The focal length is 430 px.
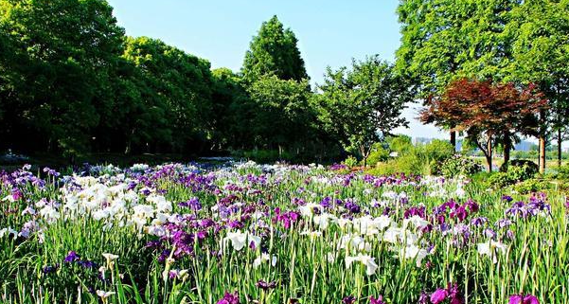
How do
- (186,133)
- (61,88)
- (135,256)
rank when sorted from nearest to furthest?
(135,256) < (61,88) < (186,133)

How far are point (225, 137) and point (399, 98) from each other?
21488 mm

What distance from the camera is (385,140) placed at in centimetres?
2764

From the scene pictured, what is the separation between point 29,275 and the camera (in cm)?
290

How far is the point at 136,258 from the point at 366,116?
21773 millimetres

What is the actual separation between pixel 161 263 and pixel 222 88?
131 feet

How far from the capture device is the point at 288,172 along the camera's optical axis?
33.1 ft

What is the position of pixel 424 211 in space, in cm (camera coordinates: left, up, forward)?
(-130, -56, 399)

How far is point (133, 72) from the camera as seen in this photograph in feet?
81.9

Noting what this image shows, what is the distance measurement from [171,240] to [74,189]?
1.92 meters

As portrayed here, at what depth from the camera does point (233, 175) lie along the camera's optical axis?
365 inches

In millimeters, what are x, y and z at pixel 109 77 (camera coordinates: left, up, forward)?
(8530, 3635, 20552)

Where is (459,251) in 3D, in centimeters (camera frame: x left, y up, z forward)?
(-130, -74, 319)

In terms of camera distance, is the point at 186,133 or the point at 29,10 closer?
the point at 29,10

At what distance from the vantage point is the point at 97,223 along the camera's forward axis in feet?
11.4

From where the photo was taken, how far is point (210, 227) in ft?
12.3

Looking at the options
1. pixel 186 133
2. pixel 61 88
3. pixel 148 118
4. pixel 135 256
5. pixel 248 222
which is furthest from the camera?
pixel 186 133

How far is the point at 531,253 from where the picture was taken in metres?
3.36

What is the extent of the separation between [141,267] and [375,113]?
22524 millimetres

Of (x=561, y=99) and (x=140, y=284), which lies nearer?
(x=140, y=284)

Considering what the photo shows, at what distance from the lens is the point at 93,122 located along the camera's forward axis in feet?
56.6

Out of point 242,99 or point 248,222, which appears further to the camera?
point 242,99

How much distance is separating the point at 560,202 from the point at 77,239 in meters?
4.77
